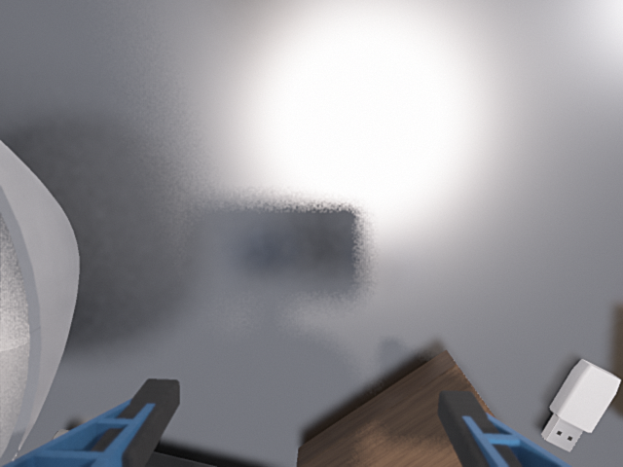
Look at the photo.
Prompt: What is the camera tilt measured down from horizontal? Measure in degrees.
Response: 83 degrees

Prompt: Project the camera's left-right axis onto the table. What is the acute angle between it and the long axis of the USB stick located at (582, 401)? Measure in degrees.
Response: 64 degrees

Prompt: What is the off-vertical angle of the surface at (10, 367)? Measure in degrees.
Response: 27 degrees

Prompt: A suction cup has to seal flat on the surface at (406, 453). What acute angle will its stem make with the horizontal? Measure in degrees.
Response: 90 degrees

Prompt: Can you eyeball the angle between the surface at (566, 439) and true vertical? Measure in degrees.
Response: 90 degrees

